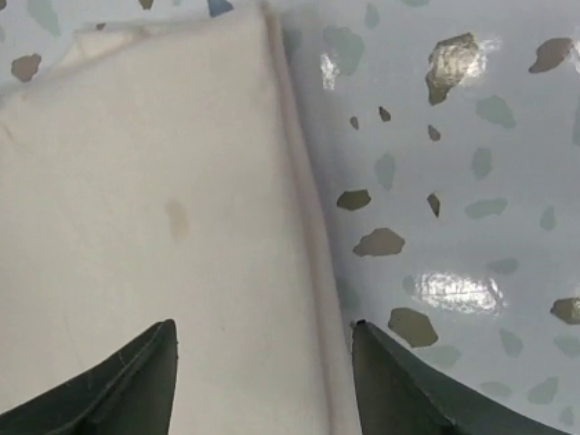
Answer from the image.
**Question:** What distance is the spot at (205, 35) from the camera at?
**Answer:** Looks like 8.0 in.

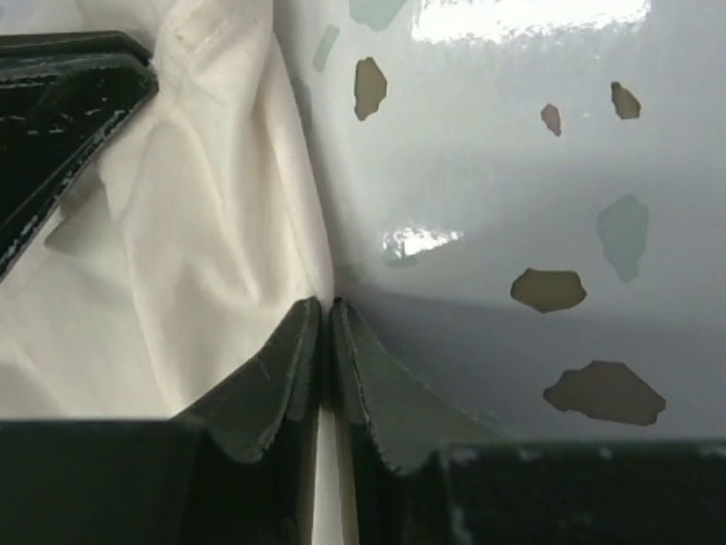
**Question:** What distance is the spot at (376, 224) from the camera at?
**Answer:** Looks like 5.4 in.

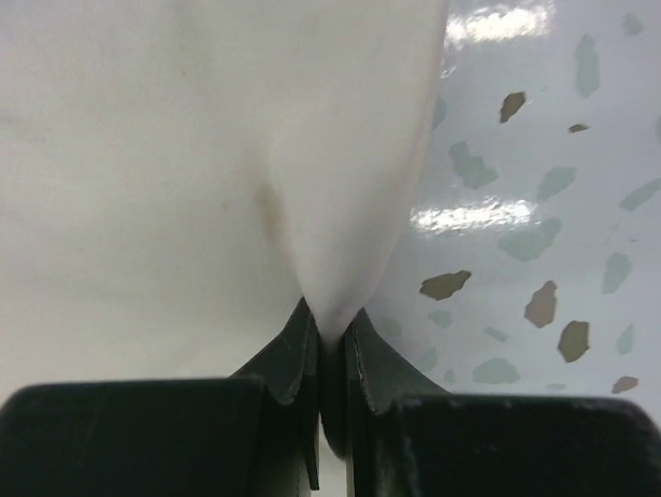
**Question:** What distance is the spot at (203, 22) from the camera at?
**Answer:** Looks like 5.0 in.

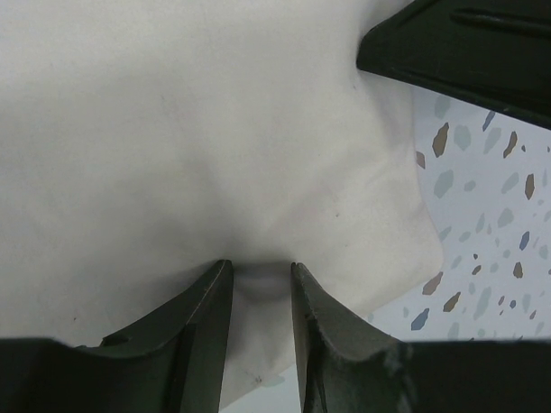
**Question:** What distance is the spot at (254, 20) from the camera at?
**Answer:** Looks like 4.7 in.

